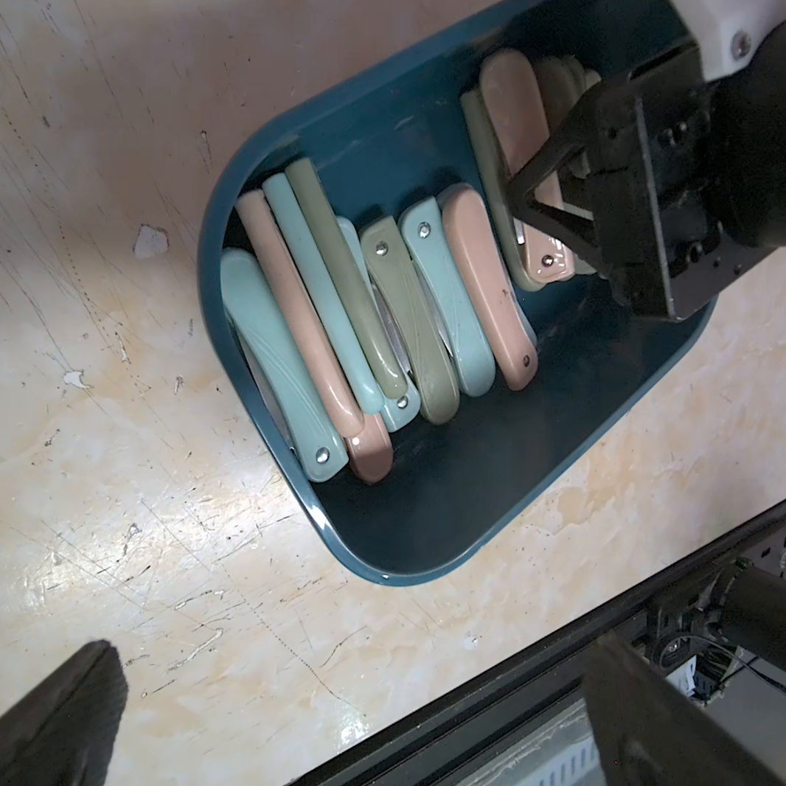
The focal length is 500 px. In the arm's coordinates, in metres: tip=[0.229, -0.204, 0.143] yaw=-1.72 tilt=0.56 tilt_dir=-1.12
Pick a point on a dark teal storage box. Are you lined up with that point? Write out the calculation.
Dark teal storage box: pixel (383, 141)
Going straight down, the gripper lands at: (203, 476)
Gap right in the image: about 0.082 m
Gap up in the image: about 0.134 m
Image right, in the arm's axes = (cos(yaw), sin(yaw)) = (cos(-1.72), sin(-1.72)) = (-0.149, -0.989)
Image up, in the arm's axes = (-sin(yaw), cos(yaw)) = (0.989, -0.149)
Move = gap right * image right + gap up * image up = 0.082 * (-0.149, -0.989) + 0.134 * (0.989, -0.149) = (0.120, -0.101) m
Target = tip + move = (0.229, -0.204) + (0.120, -0.101) = (0.349, -0.305) m
Length of the move = sqrt(0.120^2 + (-0.101)^2) = 0.157 m
Lined up (within 0.02 m)? 0.157 >= 0.02, so no
